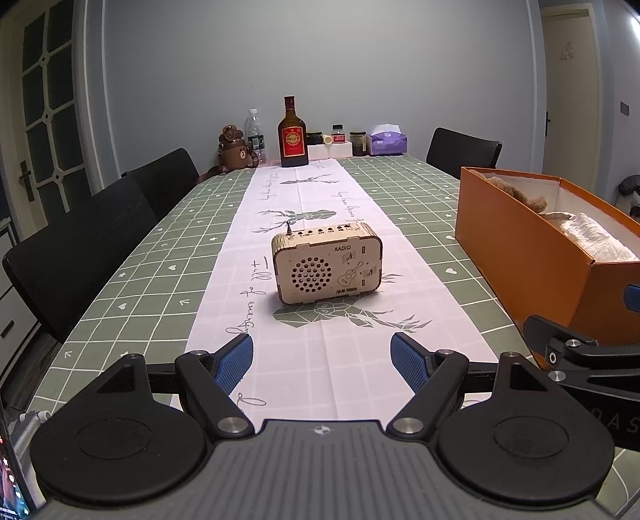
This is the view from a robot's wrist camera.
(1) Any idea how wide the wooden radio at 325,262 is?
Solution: The true width of the wooden radio at 325,262 is 7.8 cm.
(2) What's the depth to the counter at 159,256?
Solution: The range from the camera to the counter at 159,256 is 45.8 cm.
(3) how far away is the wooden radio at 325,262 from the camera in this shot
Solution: Relative to the camera, the wooden radio at 325,262 sits at a depth of 30.5 cm.
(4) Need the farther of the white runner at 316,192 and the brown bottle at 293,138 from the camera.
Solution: Between the white runner at 316,192 and the brown bottle at 293,138, the one lying at greater depth is the brown bottle.
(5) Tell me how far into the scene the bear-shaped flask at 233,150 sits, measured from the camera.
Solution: The bear-shaped flask at 233,150 is at a depth of 99.9 cm.
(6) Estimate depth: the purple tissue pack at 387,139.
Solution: The purple tissue pack at 387,139 has a depth from the camera of 106.2 cm.
